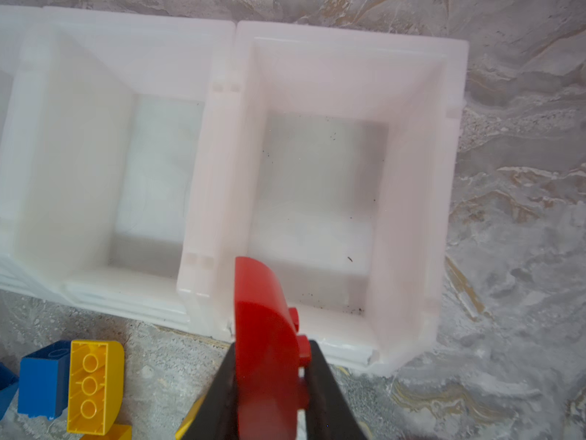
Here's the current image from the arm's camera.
Distance of the surface at (358, 62) from the lens?
(a) 137 millimeters
(b) 285 millimeters
=> a
Is it the case that the surface at (266, 79) lies farther from the camera than the surface at (471, 269)?
(a) Yes
(b) No
=> b
How far off is the surface at (463, 416) from the surface at (512, 31)?
(a) 454 millimeters
(b) 1173 millimeters
(c) 730 millimeters
(d) 282 millimeters
=> d
The surface at (114, 320) is less than 450 millimeters from camera, true?
(a) Yes
(b) No
=> a
